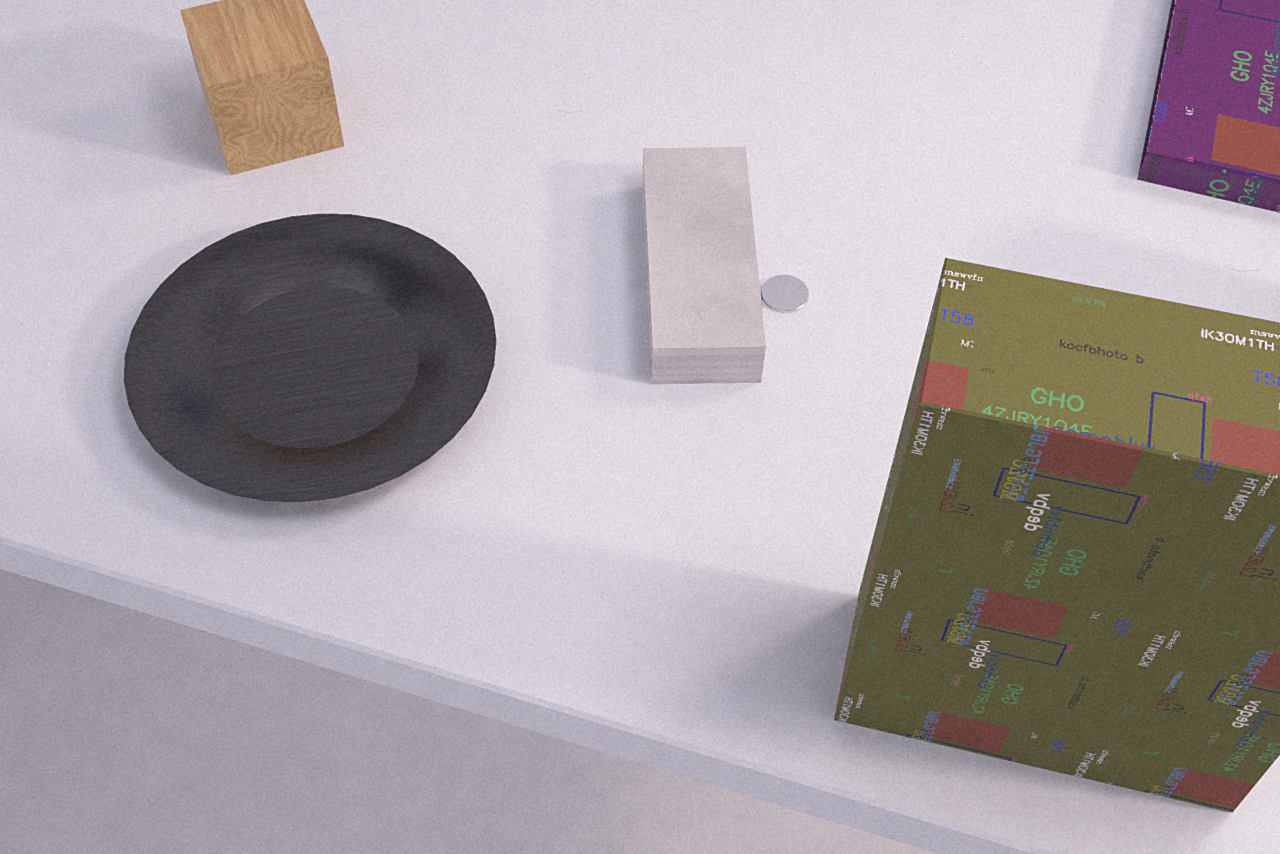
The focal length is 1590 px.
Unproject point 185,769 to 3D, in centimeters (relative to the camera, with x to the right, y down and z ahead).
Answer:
(-40.6, 30.6, 142.2)

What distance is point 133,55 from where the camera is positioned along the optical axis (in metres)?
0.85

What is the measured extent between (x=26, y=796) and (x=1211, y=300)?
43.57 inches

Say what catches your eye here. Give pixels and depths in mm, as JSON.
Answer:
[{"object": "box", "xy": [1081, 540], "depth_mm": 495}, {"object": "coin", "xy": [785, 293], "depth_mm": 759}]

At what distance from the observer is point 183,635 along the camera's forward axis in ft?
4.92

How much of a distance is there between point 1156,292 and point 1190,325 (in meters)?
0.30

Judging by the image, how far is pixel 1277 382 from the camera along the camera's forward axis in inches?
18.41

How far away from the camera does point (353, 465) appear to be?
0.69 meters

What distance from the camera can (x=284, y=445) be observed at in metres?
0.70

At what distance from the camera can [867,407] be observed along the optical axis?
0.72 meters

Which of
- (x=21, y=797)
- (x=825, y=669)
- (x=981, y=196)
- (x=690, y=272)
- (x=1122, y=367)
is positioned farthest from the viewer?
(x=21, y=797)

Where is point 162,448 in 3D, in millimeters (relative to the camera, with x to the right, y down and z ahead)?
(-205, 9, 683)

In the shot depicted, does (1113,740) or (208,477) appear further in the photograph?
(208,477)

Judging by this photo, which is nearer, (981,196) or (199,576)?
(199,576)

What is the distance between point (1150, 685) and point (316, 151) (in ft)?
1.59

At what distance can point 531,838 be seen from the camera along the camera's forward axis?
1391mm

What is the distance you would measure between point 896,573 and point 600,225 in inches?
12.20

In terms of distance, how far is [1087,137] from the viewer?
82.8cm
